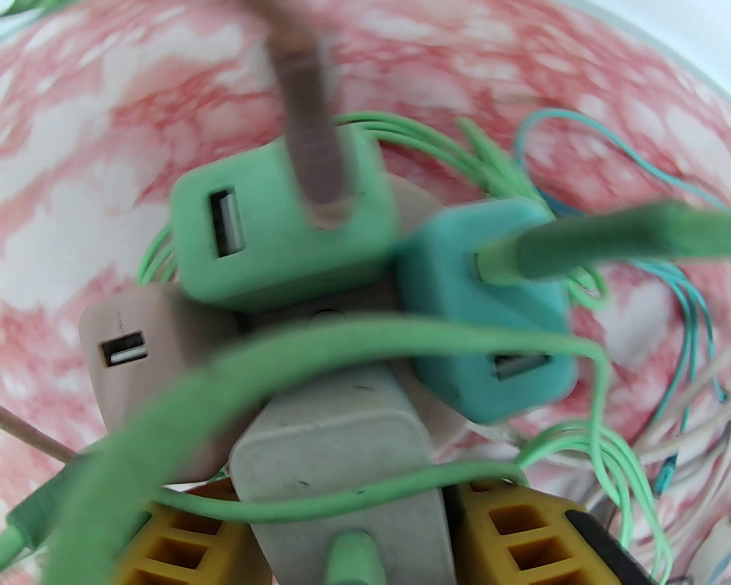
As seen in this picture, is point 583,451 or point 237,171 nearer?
point 237,171

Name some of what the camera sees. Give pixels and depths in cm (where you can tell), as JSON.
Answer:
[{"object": "green adapter", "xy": [275, 228], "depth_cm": 7.6}, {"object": "green cable", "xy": [354, 343]}, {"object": "socket block", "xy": [342, 302]}, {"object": "white adapter", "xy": [331, 450], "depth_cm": 6.2}]

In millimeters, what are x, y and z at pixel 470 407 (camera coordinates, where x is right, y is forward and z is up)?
(24, 77, -24)

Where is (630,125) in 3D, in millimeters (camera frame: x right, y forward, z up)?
(137, 138, 84)

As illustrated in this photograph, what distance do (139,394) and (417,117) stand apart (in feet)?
0.438

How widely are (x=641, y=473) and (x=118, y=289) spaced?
0.254 metres

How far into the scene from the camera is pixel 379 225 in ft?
0.251

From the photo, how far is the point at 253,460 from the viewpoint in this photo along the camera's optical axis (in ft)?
0.201

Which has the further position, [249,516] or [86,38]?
[86,38]

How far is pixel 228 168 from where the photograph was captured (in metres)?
0.075

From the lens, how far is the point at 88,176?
139 millimetres

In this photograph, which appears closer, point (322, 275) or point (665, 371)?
point (322, 275)

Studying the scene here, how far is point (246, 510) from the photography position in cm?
6.1

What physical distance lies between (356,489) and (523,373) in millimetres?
41

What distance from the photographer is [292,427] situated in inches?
2.49

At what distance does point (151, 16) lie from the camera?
140 millimetres

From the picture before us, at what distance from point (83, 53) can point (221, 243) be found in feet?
0.632

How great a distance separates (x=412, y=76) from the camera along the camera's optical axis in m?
0.139
